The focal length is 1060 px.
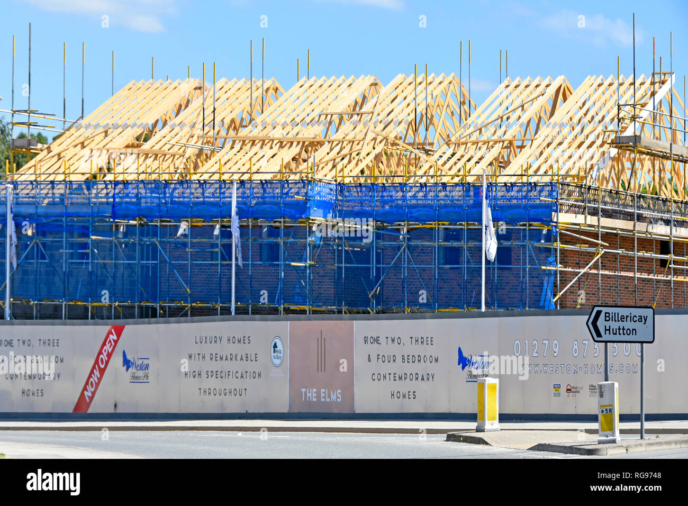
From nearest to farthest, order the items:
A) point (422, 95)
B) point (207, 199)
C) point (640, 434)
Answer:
point (640, 434) → point (207, 199) → point (422, 95)

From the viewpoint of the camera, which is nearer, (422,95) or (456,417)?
(456,417)

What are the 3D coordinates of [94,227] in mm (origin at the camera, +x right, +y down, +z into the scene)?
(-7550, -762, 32250)

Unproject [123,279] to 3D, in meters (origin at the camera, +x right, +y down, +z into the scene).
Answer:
(-6.61, 0.80, 31.88)

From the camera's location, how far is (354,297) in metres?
31.2

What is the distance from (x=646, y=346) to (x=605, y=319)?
5.57m

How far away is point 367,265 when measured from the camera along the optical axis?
3036 centimetres

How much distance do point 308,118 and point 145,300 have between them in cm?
827

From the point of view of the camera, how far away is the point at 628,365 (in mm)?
22219

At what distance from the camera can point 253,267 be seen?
31672mm

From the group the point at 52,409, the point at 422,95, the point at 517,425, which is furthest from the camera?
the point at 422,95

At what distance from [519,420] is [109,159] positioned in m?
17.5

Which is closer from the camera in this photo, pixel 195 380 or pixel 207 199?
pixel 195 380

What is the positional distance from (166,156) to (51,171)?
3.69 metres

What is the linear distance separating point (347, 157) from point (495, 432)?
52.4ft

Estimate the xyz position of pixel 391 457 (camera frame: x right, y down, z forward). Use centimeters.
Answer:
(69, 297, 1543)

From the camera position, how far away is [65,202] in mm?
31438

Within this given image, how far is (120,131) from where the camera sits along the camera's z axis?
118 ft

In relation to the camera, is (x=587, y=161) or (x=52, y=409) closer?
(x=52, y=409)

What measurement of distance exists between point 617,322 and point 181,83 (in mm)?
26173

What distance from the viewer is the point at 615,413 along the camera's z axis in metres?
16.5

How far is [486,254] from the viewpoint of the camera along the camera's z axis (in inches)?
1144

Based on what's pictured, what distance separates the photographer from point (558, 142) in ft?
105
